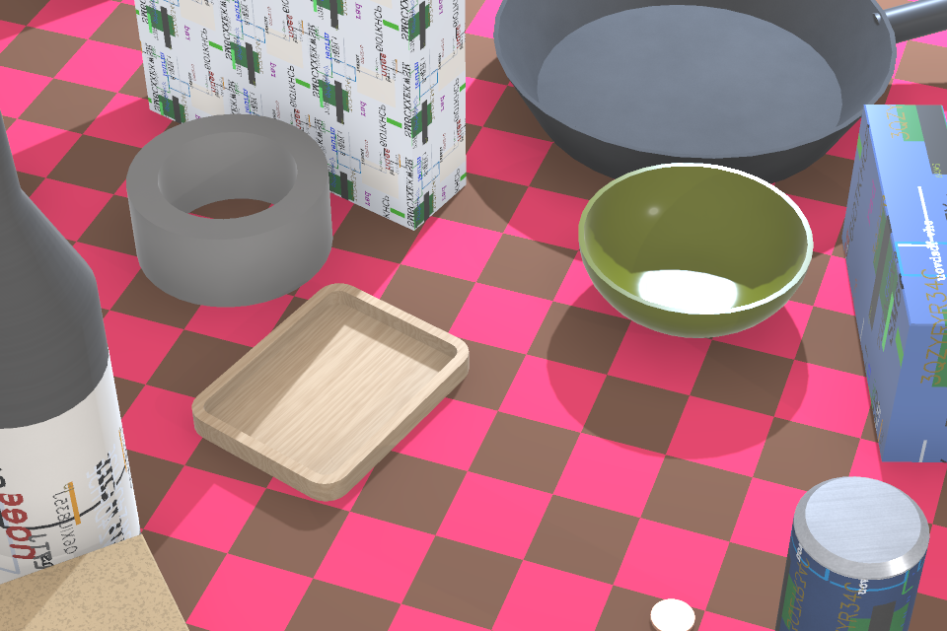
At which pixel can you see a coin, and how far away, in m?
(672, 615), 0.900 m

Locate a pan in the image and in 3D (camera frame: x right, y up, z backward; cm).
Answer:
(703, 76), at (14.2, 14.8, -120.7)

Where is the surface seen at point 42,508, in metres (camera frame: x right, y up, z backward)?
(-0.180, -0.081, -0.817)

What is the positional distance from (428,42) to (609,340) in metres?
0.184

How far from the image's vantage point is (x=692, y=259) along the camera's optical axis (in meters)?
1.080

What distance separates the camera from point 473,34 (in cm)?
124.8

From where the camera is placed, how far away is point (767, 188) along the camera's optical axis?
106.6 cm

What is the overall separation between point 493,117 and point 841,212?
0.218 m

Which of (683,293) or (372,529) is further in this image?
(683,293)

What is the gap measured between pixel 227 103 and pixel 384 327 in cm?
18.8

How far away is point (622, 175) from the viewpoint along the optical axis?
3.697 feet

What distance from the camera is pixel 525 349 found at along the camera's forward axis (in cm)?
103.4

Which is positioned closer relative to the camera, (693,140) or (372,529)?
(372,529)

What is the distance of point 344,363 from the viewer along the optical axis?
1022mm

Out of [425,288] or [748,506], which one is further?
[425,288]

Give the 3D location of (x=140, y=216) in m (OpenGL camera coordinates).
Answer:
(-0.178, 0.053, -1.043)

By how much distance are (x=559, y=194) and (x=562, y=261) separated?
59 mm

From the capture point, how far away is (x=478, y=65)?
122.3cm

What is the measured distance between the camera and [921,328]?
0.911 metres
